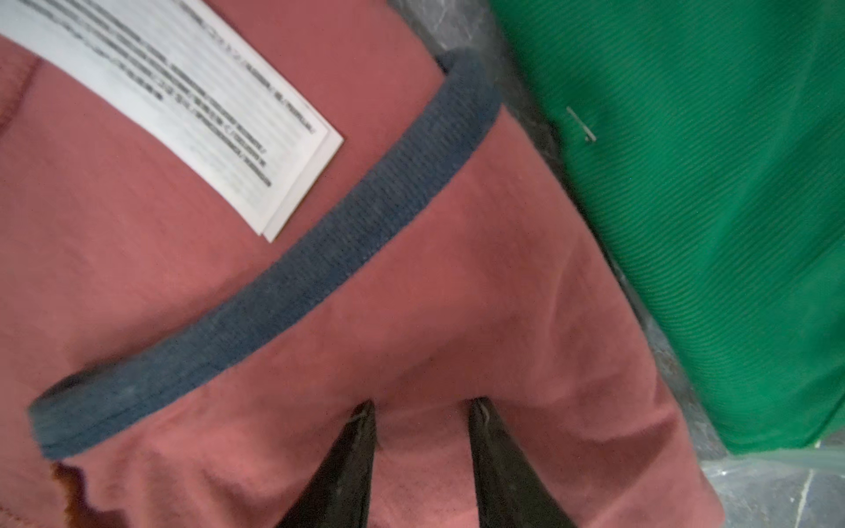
Should the label located at (156, 56) go left or right if it is to be horizontally centred in this photo?
a: right b: left
a
which way should the gripper go, right or left, to line up with the cloth located at (705, 89)?
a: right b: left
a
Suppose the gripper extends 0.8in forward. Do the fingertips end up short of the point level with the cloth located at (705, 89)?
a: No b: Yes
b
